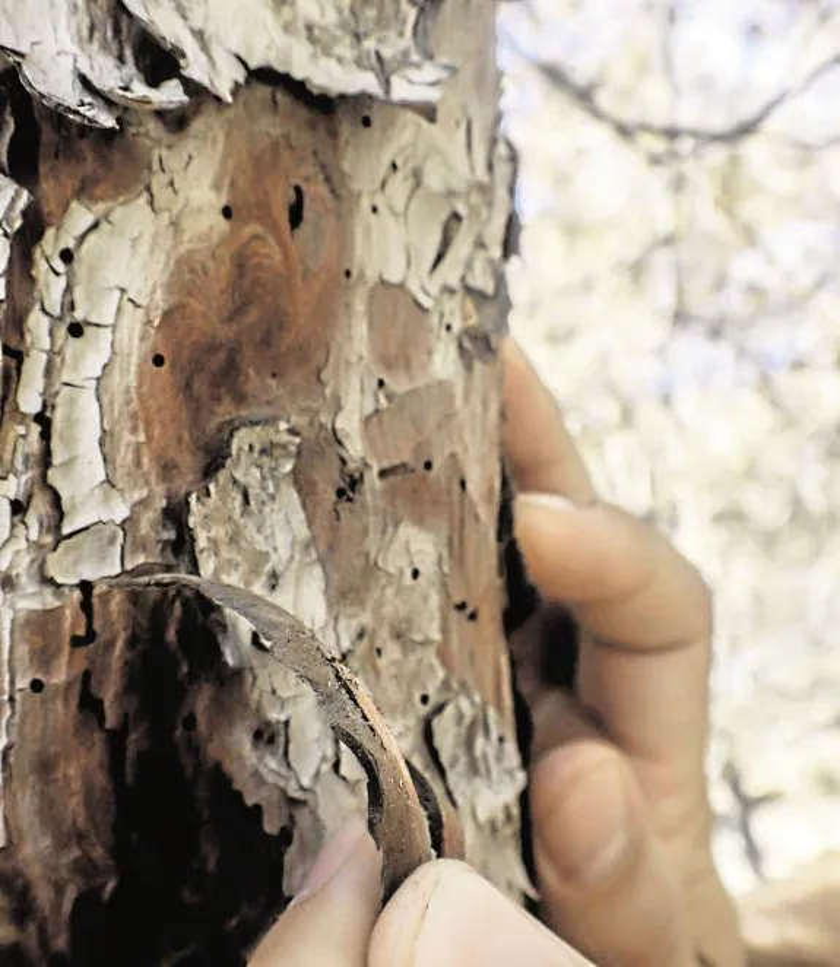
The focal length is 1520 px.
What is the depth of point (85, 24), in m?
0.191
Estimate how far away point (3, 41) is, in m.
0.187
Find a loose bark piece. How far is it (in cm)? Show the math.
Location: (342, 717)
Endpoints: (190, 574), (450, 849)
Apparent size = √((450 − 190)² + (849 − 574)²) = 378 px
Actual size ≈ 4.7 cm
Depth = focal length × actual size / apparent size = 1520 × 4.7 / 378 = 18.9 cm
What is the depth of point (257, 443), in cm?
21.4
